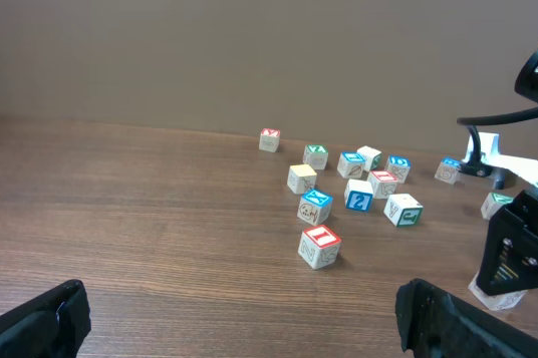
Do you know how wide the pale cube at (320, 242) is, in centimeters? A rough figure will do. 5
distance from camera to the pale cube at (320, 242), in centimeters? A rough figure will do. 33
